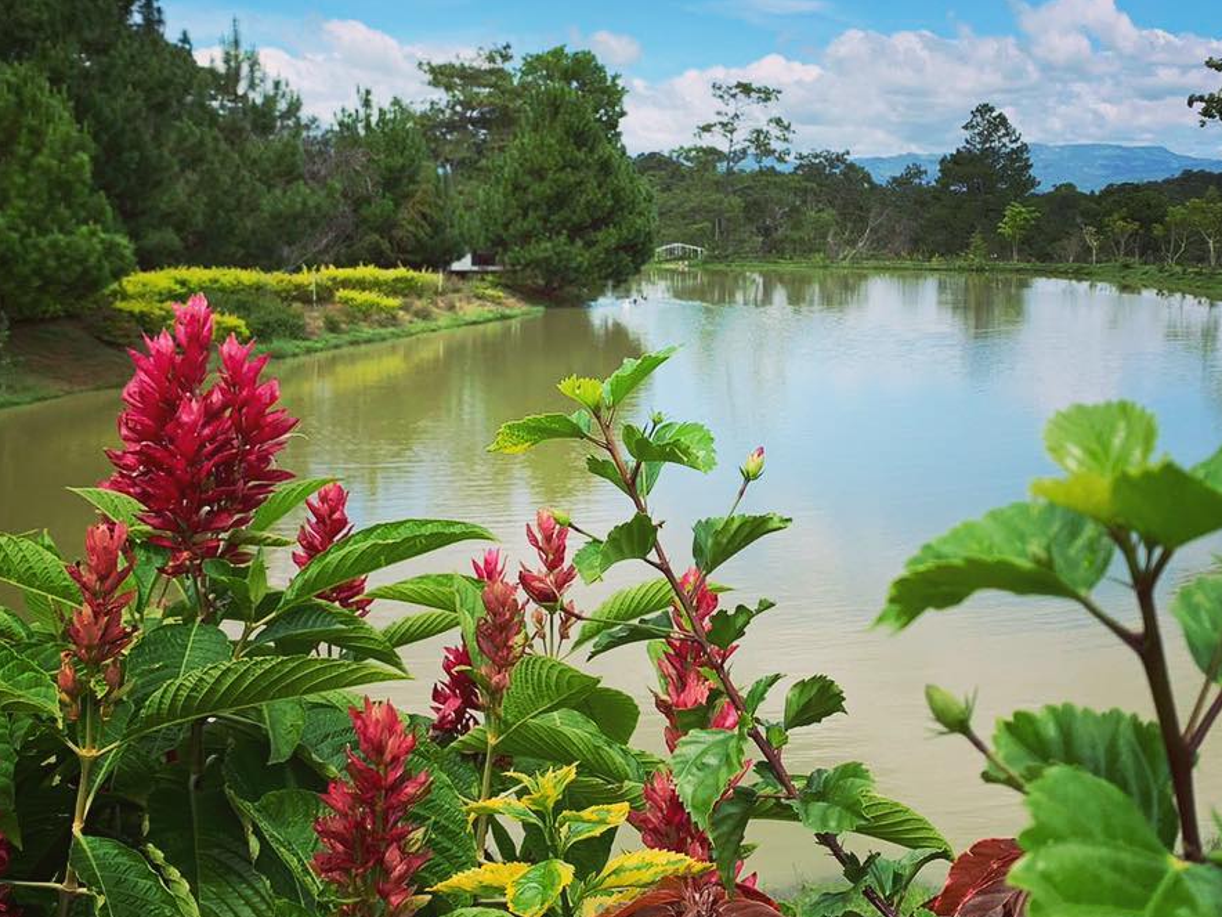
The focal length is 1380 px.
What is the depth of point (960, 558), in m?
0.32
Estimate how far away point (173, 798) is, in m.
0.78
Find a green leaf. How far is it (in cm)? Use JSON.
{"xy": [249, 688], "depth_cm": 70.1}
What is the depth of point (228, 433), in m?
0.81
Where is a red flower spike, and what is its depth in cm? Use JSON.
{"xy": [196, 439], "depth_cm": 79.2}
